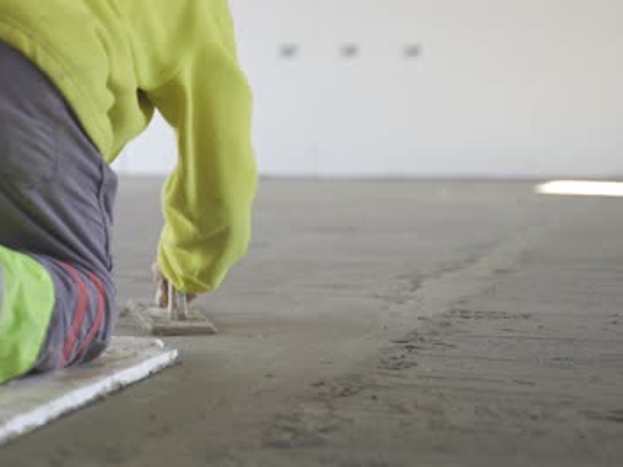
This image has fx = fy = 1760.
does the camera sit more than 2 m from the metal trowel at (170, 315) yes
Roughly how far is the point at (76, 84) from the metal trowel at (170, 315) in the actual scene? 0.72 m
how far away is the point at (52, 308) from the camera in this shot 2.30 m
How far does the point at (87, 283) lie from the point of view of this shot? 2.42 m
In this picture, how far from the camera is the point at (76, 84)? 2.40 m
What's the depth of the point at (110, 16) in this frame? 2.48 m
